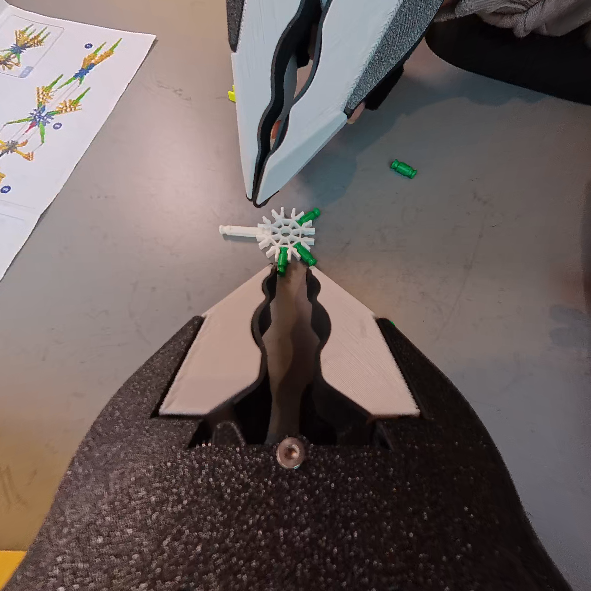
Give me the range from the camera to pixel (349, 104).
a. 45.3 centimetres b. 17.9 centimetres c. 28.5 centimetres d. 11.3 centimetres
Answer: d.
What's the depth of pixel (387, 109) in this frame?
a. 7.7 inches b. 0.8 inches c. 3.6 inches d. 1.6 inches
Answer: a.
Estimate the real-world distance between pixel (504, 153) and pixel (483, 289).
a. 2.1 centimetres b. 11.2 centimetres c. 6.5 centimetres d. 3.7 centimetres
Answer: b.
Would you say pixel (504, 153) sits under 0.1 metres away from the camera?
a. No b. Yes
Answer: a.
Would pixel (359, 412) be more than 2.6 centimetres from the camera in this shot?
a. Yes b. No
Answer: a.
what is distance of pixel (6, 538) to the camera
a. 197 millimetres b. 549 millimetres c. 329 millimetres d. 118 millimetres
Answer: d.
